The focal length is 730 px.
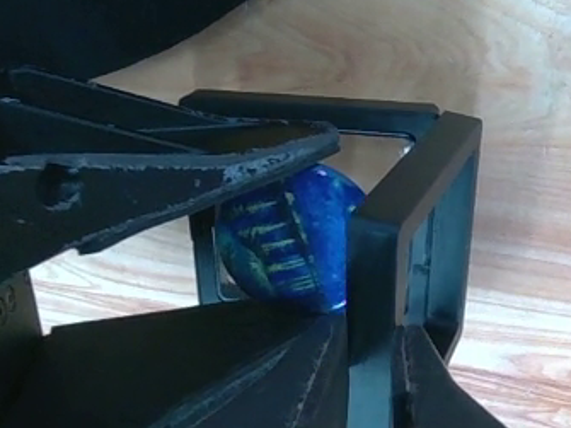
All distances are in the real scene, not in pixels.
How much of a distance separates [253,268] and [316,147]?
0.036 meters

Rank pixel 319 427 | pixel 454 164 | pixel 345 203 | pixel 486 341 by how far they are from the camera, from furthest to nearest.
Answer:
pixel 486 341, pixel 345 203, pixel 454 164, pixel 319 427

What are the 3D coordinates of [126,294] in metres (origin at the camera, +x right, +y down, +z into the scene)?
(-0.054, 0.028, 0.266)

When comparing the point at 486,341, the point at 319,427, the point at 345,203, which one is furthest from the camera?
the point at 486,341

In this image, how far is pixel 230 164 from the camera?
0.161m

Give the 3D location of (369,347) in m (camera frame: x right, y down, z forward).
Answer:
(0.017, 0.026, 0.143)

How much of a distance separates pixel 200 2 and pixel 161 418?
0.334 feet

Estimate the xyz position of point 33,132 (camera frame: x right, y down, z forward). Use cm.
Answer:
(-5.2, -1.7, 16.3)

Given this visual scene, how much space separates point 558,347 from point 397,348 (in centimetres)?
13.4

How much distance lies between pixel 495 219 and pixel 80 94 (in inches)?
4.70

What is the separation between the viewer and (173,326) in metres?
0.197

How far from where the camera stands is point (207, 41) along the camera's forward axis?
215 mm

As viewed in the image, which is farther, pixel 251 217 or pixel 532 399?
pixel 532 399

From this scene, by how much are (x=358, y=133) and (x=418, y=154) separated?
0.038m

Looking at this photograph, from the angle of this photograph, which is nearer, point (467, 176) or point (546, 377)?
point (467, 176)

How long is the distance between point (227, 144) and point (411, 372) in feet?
0.283

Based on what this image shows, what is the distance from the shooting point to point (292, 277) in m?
0.189

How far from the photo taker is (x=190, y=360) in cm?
18.5

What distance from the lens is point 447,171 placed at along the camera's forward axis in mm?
155

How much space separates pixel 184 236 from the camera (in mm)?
248

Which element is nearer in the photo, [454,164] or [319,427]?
[319,427]

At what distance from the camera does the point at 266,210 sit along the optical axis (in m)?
0.185

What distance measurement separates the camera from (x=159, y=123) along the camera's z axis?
18.5 centimetres
